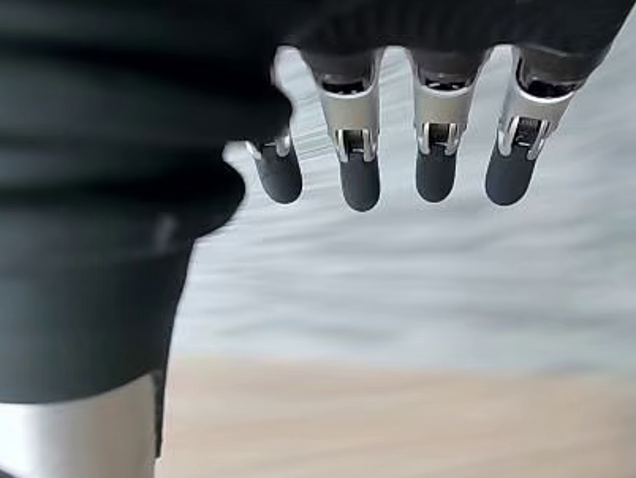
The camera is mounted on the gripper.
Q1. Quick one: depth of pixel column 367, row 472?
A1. About 26.4 cm

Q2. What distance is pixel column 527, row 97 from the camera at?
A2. About 13.0 cm

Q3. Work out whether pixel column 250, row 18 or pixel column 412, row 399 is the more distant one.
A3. Pixel column 412, row 399

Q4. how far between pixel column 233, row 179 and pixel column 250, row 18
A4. About 1.7 cm

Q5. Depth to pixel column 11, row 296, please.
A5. About 5.0 cm

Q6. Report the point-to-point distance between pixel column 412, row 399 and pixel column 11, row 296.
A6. About 27.5 cm

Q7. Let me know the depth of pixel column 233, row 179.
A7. About 6.3 cm

